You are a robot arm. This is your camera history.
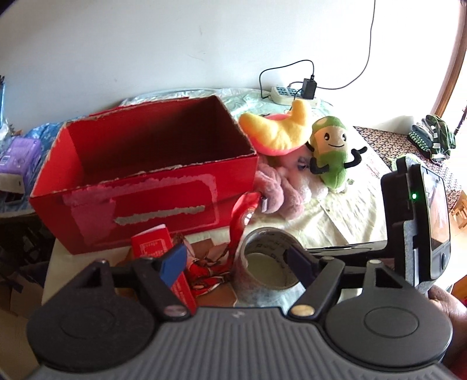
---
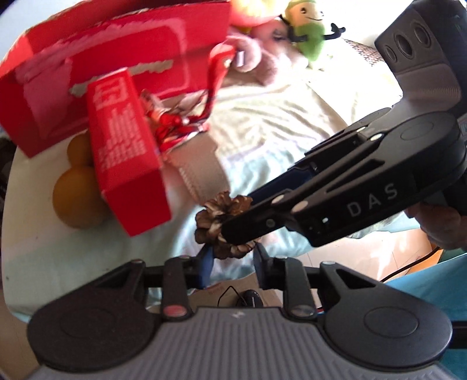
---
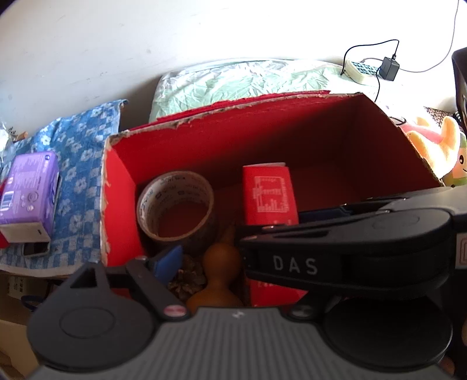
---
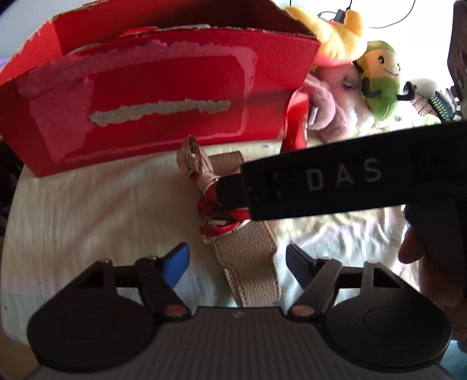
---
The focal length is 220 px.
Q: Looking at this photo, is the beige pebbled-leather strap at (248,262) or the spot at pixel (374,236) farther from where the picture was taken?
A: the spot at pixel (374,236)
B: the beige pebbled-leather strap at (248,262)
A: A: the spot at pixel (374,236)
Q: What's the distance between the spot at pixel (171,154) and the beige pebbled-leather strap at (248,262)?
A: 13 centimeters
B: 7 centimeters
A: A: 13 centimeters
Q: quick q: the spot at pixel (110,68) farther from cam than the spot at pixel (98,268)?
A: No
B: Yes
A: B: Yes
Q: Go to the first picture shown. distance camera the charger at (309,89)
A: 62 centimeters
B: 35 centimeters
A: A: 62 centimeters
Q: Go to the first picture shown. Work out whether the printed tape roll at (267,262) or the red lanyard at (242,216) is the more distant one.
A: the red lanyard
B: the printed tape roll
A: B: the printed tape roll
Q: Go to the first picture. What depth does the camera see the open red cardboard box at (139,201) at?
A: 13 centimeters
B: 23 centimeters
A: B: 23 centimeters
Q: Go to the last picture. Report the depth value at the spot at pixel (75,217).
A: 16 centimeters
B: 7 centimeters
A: A: 16 centimeters
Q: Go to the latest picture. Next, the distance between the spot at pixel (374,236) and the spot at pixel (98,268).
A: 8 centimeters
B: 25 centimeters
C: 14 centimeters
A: B: 25 centimeters
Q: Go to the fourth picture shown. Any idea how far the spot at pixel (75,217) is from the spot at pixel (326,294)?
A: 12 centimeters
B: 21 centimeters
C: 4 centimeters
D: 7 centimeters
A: B: 21 centimeters
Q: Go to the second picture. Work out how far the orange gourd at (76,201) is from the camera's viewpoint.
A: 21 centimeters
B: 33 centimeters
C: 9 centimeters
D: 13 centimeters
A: D: 13 centimeters
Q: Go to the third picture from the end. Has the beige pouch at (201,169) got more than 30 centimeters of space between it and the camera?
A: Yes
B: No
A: B: No
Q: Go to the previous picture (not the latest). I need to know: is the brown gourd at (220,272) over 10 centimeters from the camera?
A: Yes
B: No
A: A: Yes
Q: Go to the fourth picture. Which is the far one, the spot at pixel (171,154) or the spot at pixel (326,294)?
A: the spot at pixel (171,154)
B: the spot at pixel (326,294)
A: A: the spot at pixel (171,154)
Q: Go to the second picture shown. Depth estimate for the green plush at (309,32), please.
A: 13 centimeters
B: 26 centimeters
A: B: 26 centimeters
